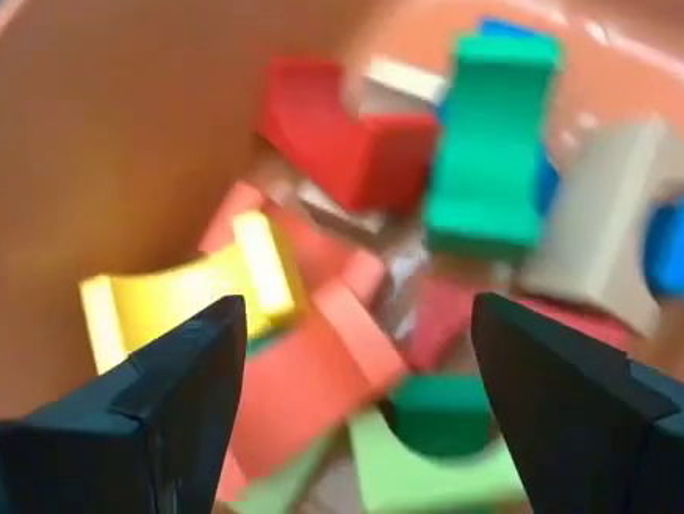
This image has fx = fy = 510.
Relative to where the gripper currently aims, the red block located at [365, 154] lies 1 centimetre right and 3 centimetres up.
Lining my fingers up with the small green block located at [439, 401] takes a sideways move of 3 centimetres right.
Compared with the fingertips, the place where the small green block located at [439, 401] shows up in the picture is lower.
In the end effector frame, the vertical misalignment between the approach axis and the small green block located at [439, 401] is 4 centimetres down.
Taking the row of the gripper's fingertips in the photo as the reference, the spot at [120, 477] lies below it.
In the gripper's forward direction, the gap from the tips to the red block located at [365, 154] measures 5 centimetres.
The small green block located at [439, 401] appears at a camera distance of 15 centimetres.
